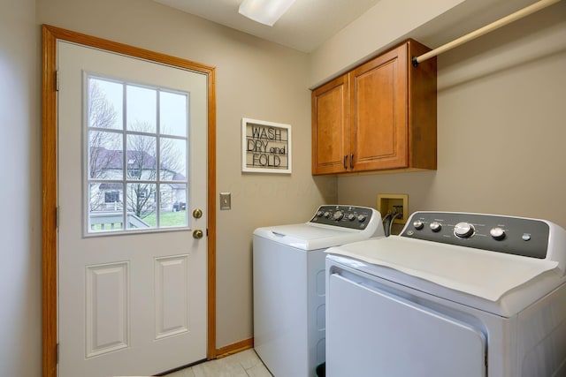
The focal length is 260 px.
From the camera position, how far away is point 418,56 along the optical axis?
150 centimetres

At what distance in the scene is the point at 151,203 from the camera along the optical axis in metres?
1.63

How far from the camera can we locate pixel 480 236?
111 cm

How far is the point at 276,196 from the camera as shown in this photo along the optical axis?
208 centimetres

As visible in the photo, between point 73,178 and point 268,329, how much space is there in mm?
1472

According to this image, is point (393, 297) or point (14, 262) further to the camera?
point (14, 262)

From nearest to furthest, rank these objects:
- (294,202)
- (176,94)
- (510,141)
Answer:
(510,141) → (176,94) → (294,202)

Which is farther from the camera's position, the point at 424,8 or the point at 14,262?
the point at 424,8

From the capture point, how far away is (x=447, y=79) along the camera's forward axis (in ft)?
5.24

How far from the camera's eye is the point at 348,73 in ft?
6.14

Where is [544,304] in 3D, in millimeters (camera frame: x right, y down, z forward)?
(752, 334, 736)

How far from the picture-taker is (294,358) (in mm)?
1406

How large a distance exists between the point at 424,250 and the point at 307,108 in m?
1.55

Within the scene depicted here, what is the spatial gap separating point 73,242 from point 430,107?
2.24 meters

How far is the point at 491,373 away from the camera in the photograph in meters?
0.63

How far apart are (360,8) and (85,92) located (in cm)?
174

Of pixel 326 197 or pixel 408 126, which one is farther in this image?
pixel 326 197

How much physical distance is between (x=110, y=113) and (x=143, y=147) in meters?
0.25

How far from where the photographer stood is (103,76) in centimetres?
148

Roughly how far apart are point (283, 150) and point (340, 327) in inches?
55.0

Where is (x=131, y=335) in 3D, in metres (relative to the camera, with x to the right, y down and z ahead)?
(-0.92, 0.89, 1.55)

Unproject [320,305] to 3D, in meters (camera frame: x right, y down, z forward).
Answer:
(0.20, 0.62, 1.35)

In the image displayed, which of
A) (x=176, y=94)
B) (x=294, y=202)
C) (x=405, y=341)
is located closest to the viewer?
(x=405, y=341)
